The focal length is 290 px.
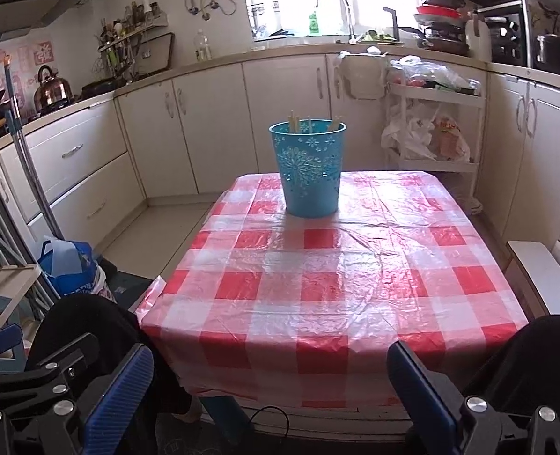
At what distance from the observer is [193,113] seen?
133.1 centimetres

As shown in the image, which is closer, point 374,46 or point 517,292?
point 517,292

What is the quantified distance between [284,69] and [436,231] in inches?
40.44

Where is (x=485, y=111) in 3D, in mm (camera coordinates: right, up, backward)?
(924, 564, -983)

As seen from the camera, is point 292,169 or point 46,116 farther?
point 46,116

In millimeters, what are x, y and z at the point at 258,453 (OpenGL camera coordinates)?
(-46, -503, -500)

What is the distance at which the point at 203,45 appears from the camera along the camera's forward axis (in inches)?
59.57

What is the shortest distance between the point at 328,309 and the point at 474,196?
127.3 cm

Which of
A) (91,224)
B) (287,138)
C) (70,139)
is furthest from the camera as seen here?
(91,224)

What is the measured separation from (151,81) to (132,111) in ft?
0.705

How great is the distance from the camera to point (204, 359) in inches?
12.34

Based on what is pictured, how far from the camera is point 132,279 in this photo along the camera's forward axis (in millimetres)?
1100

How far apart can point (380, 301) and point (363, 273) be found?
5.6 cm

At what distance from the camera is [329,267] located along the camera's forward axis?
0.397 meters

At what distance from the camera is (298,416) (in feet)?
1.893

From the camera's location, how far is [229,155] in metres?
1.437

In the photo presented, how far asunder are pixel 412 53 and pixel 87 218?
165.4 centimetres

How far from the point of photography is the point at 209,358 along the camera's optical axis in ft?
1.024

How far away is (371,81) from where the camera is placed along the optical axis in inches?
38.65

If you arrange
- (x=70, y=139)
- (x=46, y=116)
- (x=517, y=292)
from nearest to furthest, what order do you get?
(x=517, y=292), (x=46, y=116), (x=70, y=139)

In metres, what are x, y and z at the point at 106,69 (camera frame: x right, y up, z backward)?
(-1.207, 1.182, -1.562)

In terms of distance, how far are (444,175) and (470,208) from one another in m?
0.179

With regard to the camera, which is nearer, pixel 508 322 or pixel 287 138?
pixel 508 322
